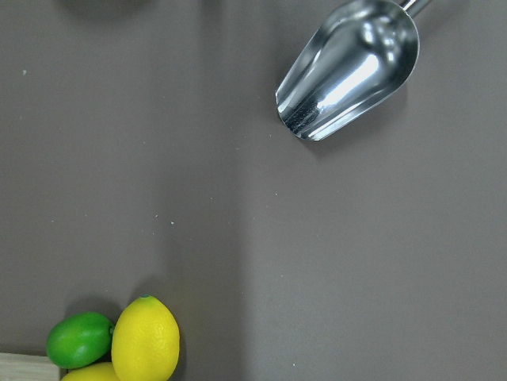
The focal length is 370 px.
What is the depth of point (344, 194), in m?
0.383
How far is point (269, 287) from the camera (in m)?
0.390
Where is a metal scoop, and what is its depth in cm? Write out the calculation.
Position in the image: (360, 57)
Endpoints: (317, 31), (393, 92)
Apparent size = sqrt((393 - 317)**2 + (92 - 31)**2) = 97 px
Actual size ~ 9.3 cm
Distance = focal length * actual size / apparent size = 370 * 9.3 / 97 = 35.5 cm
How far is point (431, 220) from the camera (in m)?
0.374
